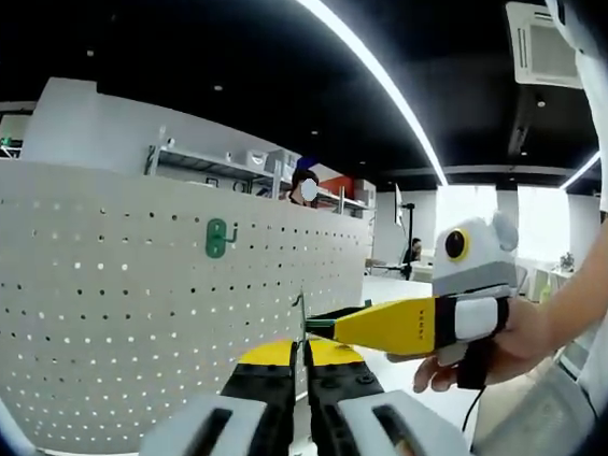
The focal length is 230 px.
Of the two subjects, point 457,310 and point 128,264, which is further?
point 128,264

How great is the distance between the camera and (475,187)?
14.267ft

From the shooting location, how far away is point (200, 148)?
255.8cm

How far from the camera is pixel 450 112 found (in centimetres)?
246.6

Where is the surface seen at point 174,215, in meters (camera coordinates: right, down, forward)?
(-0.132, -0.013, 0.207)

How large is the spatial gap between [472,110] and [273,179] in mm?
3001

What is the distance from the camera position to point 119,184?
0.524 feet

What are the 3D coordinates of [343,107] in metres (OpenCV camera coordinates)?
(0.554, -1.658, 2.777)

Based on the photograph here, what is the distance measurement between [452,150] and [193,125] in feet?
14.541

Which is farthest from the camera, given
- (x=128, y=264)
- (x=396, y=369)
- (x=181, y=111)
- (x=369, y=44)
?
(x=181, y=111)

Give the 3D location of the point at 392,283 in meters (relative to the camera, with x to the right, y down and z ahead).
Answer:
(0.721, 0.446, 1.720)

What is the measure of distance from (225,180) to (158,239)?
9.545 ft

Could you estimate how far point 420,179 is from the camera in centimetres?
499.2

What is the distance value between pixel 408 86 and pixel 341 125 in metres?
1.291

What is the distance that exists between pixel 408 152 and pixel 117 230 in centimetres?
461.1

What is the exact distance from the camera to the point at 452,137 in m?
3.112

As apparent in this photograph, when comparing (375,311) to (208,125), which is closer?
(375,311)

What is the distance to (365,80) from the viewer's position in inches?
84.93

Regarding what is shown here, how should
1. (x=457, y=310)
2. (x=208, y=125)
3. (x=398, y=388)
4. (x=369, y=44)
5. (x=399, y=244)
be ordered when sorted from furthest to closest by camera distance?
(x=399, y=244) > (x=208, y=125) > (x=369, y=44) > (x=398, y=388) > (x=457, y=310)

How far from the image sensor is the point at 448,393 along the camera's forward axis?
329 mm

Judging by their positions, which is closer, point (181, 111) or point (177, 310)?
point (177, 310)

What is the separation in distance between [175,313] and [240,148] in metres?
3.169

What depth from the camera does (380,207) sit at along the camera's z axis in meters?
5.479
